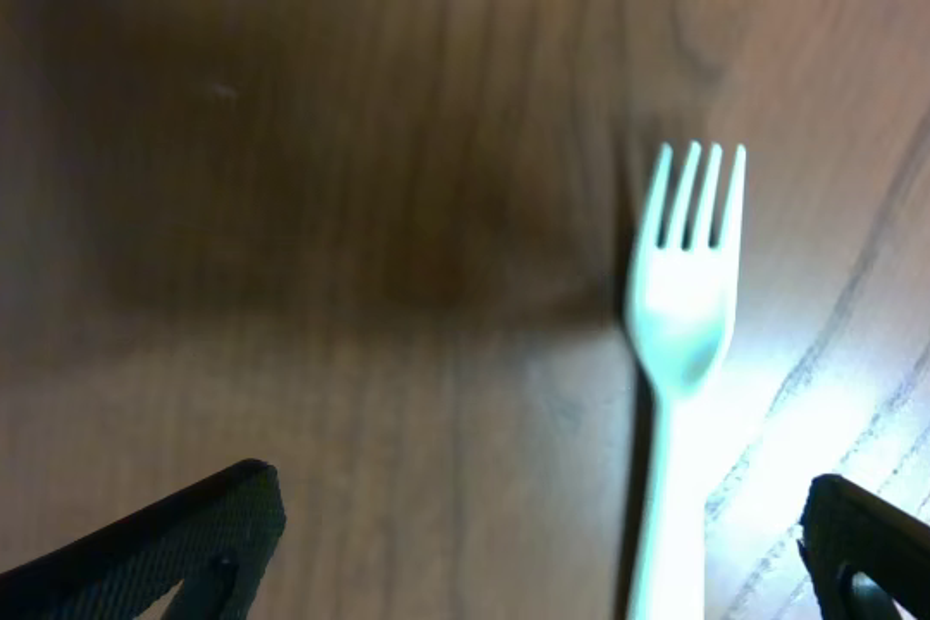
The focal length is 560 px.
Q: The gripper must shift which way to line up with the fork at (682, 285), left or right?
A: right
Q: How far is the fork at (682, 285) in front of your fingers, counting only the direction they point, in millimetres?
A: 48 mm
